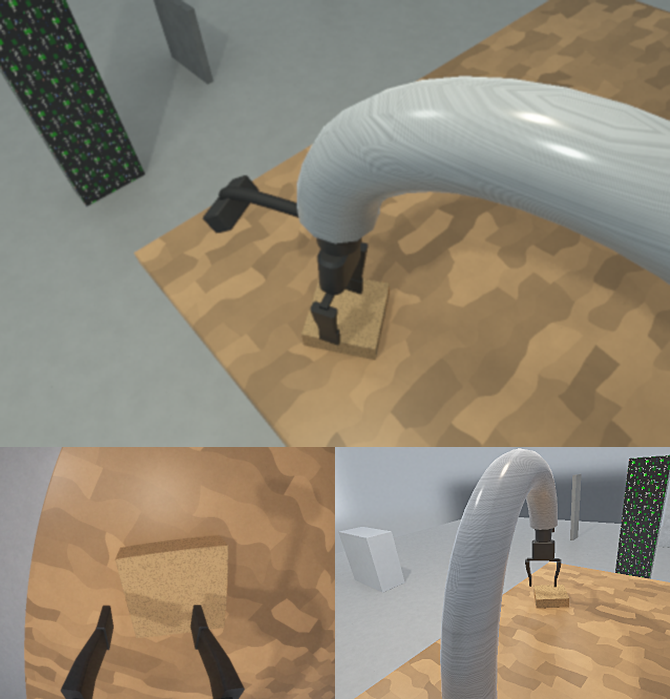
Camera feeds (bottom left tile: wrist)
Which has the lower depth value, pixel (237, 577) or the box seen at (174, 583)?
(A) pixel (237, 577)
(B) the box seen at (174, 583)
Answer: (B) the box seen at (174, 583)
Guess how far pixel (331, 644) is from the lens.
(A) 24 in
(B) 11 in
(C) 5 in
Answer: (B) 11 in
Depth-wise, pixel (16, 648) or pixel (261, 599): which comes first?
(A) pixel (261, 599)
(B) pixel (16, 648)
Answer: (A) pixel (261, 599)
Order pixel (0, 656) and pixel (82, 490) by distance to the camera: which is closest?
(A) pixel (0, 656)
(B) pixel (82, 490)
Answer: (B) pixel (82, 490)
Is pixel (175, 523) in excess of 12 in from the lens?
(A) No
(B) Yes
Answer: (A) No
